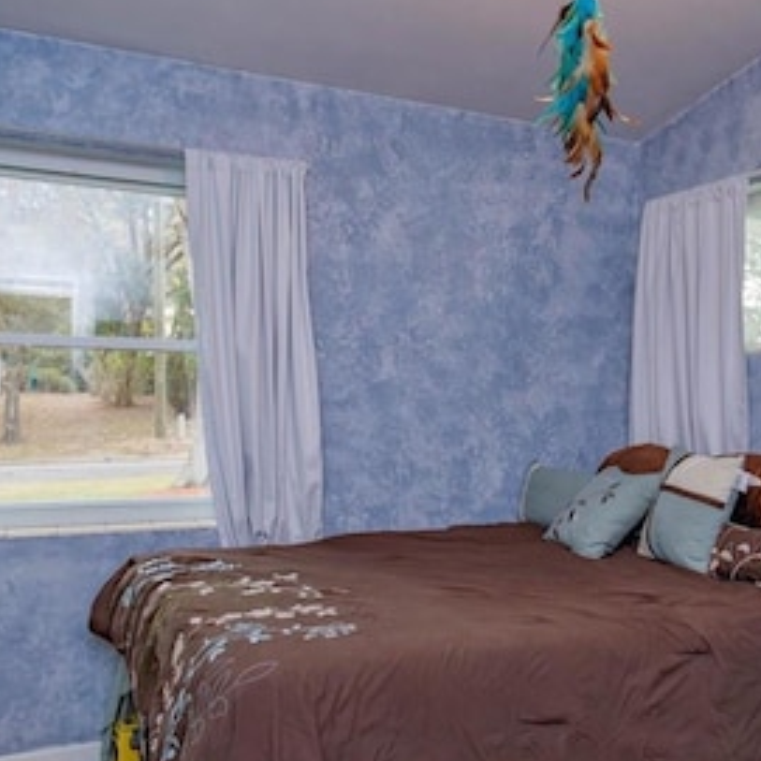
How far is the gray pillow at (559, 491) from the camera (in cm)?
365.0
